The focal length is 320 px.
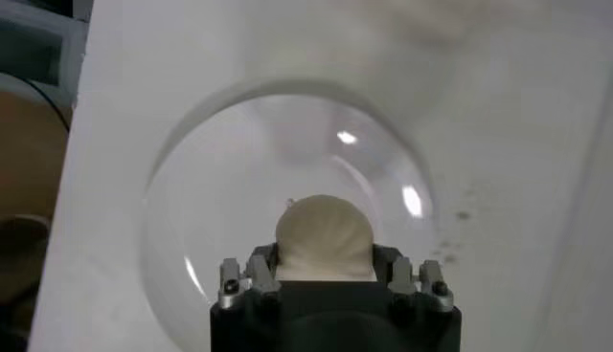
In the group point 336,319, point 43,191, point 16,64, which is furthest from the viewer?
point 43,191

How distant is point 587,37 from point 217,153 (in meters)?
0.45

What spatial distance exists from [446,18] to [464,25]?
0.071ft

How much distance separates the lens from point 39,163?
36.18 inches

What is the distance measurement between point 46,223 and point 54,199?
7.6 cm

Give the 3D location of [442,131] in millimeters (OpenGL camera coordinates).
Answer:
(151, 55, -360)

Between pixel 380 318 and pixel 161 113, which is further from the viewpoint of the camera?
pixel 161 113

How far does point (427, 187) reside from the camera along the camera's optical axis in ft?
1.19

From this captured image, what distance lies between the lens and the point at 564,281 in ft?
1.32

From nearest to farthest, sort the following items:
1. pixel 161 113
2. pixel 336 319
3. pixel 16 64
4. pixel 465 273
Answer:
pixel 336 319, pixel 161 113, pixel 465 273, pixel 16 64

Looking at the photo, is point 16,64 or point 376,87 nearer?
point 376,87

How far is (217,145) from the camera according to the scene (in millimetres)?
315

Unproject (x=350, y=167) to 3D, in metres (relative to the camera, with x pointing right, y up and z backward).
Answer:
(0.043, 0.013, -0.345)

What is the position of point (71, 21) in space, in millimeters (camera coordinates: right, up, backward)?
(-576, 382, -760)

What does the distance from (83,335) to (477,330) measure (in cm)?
45.1

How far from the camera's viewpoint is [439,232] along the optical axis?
0.37 metres

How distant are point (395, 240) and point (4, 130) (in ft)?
3.69

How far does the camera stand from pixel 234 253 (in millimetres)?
338

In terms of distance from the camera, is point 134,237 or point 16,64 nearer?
point 134,237

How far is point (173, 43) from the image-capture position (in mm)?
314

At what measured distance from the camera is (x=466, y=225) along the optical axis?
376 millimetres

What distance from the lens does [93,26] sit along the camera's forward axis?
0.30 metres

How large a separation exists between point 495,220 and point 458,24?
232mm
